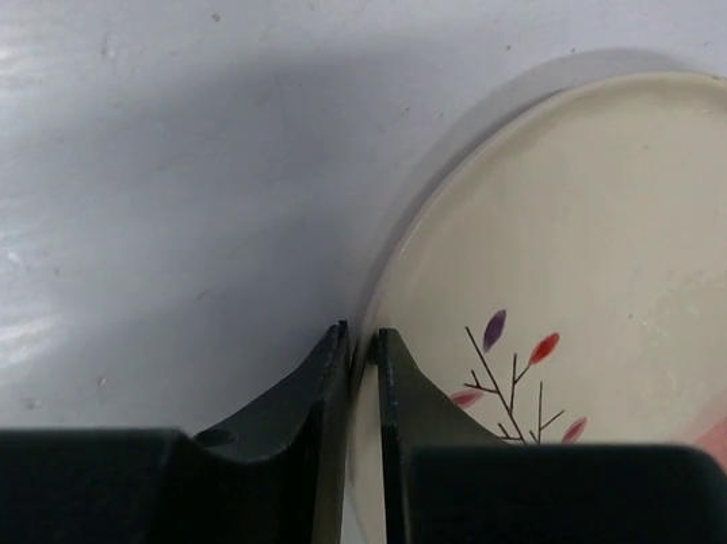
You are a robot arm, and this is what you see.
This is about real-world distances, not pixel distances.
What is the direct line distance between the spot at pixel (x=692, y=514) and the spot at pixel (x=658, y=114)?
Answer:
Around 17.8 centimeters.
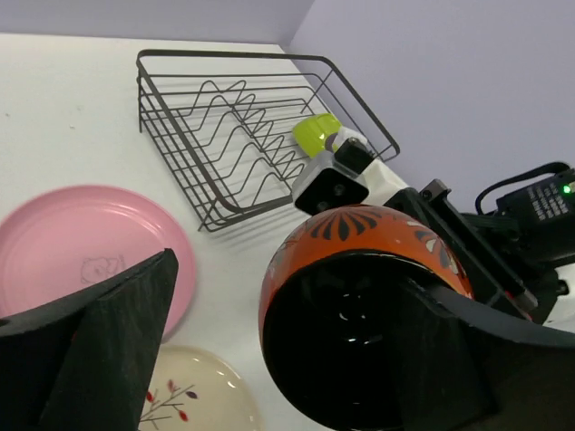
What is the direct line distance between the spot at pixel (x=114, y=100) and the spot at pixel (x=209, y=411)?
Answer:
Around 44.5 centimeters.
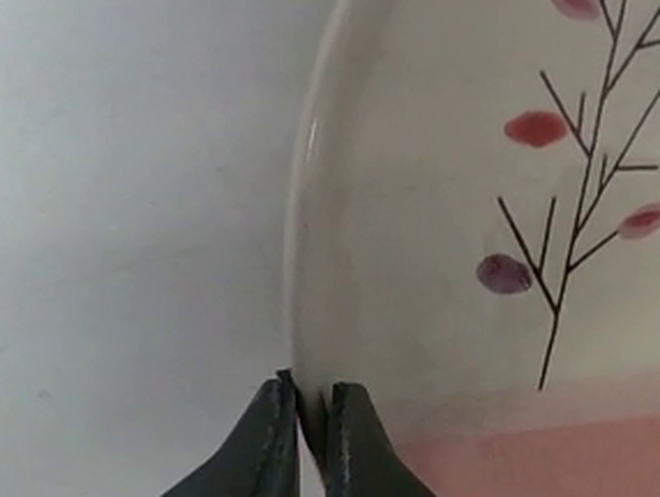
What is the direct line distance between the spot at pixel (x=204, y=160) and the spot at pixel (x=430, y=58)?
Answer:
Around 4.9 centimeters.
